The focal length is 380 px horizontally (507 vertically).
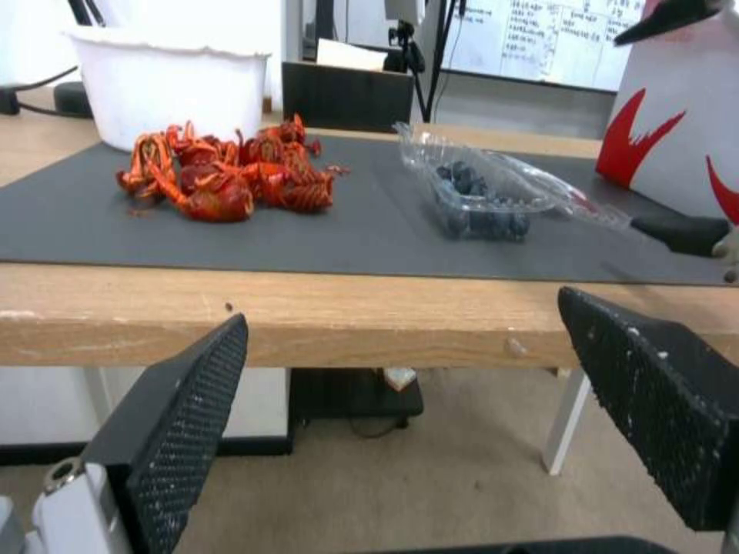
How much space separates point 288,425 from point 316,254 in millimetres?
920

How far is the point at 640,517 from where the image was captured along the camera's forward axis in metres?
1.070

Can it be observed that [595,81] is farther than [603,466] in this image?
Yes

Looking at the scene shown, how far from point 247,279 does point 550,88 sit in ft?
10.853

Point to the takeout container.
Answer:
(473, 197)

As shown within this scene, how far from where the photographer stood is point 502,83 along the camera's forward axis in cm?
289.0

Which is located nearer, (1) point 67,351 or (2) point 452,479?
(1) point 67,351

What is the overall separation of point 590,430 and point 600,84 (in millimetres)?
2276

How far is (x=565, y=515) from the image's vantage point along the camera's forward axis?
3.441ft

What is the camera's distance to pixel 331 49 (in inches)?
26.50

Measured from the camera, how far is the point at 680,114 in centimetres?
42.2

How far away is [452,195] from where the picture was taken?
11.59 inches

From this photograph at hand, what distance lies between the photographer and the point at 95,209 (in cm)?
29.6

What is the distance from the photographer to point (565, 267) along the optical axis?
291 millimetres

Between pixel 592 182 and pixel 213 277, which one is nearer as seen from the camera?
pixel 213 277

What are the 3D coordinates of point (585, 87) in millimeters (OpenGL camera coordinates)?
(1604, 1066, -2741)

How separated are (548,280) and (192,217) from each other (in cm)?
27.3

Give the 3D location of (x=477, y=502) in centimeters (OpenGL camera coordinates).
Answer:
(31.2, -47.2, -105.8)
